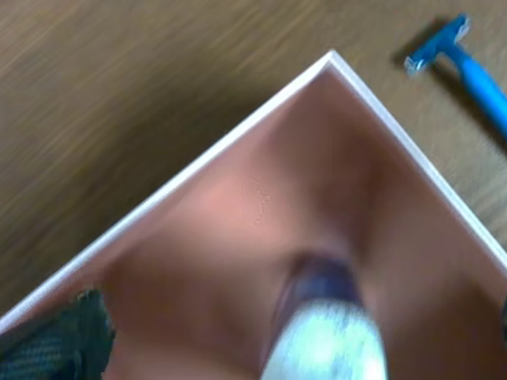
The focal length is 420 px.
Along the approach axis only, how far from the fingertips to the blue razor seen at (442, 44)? Approximately 175 millimetres.
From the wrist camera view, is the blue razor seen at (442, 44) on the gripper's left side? Nope.
